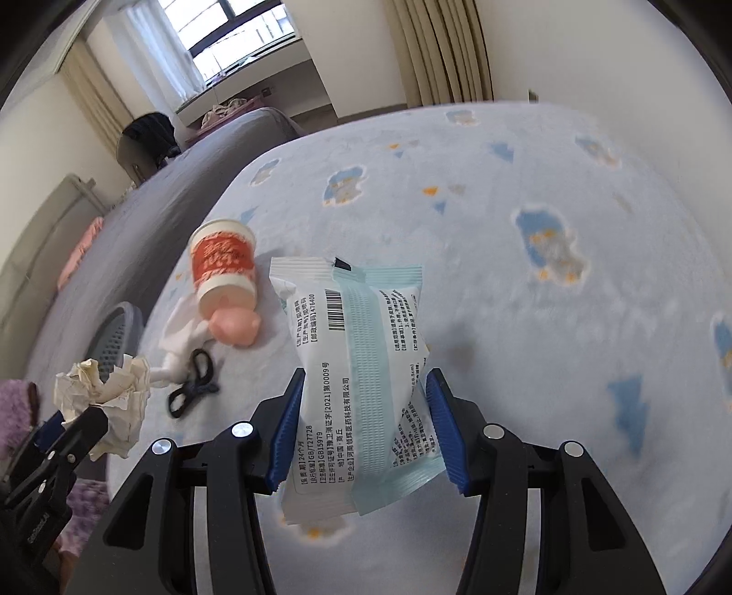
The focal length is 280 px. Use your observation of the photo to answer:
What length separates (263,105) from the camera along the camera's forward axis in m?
1.892

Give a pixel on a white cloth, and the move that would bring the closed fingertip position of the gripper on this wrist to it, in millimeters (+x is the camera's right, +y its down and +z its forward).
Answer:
(183, 330), offset (-173, -20, 92)

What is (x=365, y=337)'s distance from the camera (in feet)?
0.345

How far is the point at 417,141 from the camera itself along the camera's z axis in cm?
32.7

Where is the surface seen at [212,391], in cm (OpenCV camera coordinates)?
(-12.8, 6.5, 20.1)

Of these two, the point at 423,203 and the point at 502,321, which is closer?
the point at 502,321

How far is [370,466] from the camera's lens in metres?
0.090

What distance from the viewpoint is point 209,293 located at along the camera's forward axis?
19.6cm

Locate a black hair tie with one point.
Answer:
[194, 382]

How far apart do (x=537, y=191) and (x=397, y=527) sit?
29.3 cm

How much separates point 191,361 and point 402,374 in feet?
0.692

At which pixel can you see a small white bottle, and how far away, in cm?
(167,369), 20.2 cm

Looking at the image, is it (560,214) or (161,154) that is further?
(161,154)

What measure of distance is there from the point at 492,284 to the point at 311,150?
0.390 metres

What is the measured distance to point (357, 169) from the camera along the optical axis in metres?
0.323

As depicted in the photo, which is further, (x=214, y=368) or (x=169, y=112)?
(x=169, y=112)

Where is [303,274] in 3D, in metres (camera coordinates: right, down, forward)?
(-0.027, -0.016, 0.116)

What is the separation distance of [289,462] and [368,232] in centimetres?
21.0

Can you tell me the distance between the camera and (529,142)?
26.7 centimetres

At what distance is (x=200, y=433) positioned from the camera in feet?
0.612
